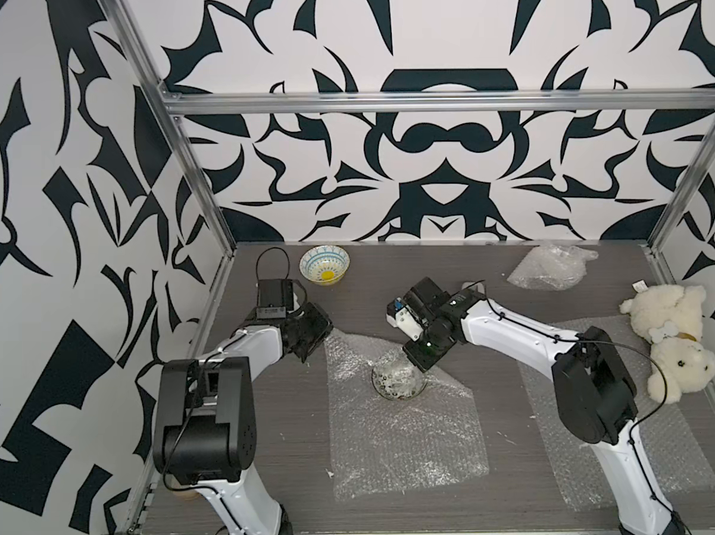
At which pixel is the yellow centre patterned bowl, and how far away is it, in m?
(325, 264), 1.160 m
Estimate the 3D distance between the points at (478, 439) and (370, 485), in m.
0.225
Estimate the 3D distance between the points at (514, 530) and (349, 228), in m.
0.825
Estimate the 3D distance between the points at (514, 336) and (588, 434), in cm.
15.7
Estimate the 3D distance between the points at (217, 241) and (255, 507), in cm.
84.5
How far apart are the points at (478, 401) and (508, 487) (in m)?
0.172
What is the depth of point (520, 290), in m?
1.116
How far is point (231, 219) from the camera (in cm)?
120.6
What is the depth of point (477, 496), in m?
0.823
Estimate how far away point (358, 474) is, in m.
0.822
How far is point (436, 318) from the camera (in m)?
0.735
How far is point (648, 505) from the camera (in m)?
0.626
